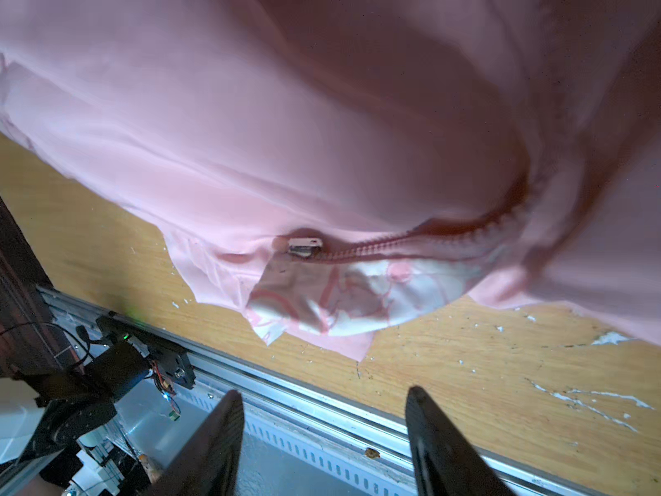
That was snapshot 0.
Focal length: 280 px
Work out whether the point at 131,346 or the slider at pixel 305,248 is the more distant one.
the point at 131,346
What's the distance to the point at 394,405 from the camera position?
24.6 cm
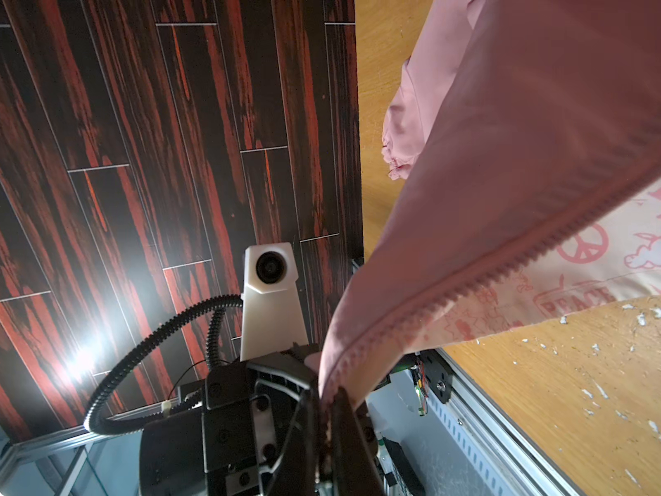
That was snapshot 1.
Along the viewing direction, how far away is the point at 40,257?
56.6 cm
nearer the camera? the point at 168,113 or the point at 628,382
the point at 628,382
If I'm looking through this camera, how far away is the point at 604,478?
26.1 cm
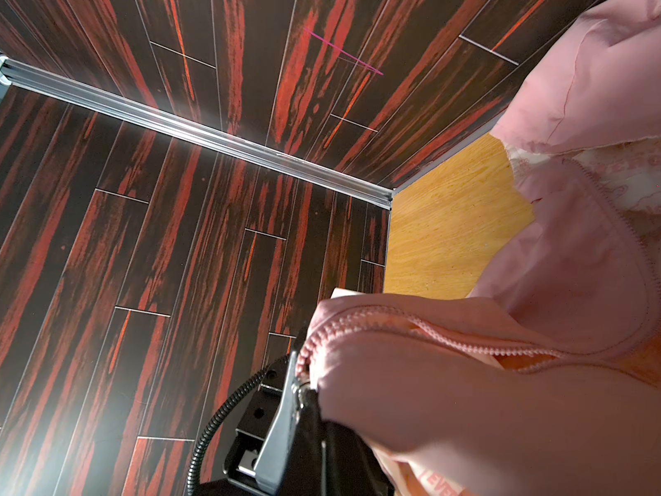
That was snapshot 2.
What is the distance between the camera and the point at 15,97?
58.9 cm
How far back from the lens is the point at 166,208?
65.6 cm
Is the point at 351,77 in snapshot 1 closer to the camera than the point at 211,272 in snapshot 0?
nope
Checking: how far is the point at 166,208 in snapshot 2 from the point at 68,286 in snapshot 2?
24.3 cm
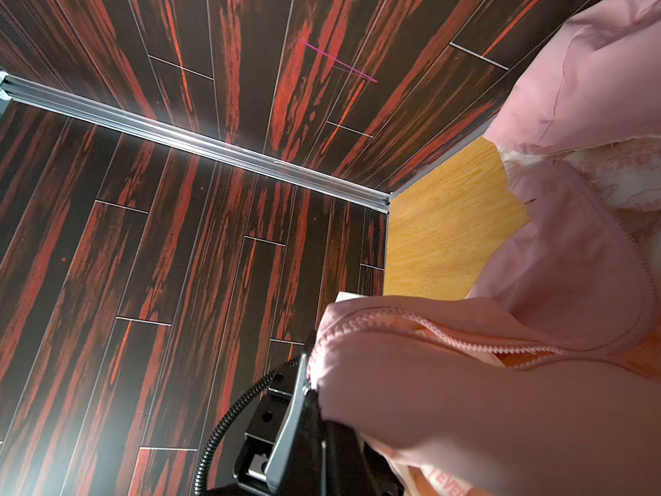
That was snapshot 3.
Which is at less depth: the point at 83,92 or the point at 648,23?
the point at 648,23
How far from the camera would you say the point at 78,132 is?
63.3 cm
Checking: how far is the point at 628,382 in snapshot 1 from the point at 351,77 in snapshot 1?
66.3 cm
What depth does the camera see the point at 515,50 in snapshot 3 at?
40.6 cm
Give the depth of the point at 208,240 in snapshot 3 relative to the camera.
68.4 cm
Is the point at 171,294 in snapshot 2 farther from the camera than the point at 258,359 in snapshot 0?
yep
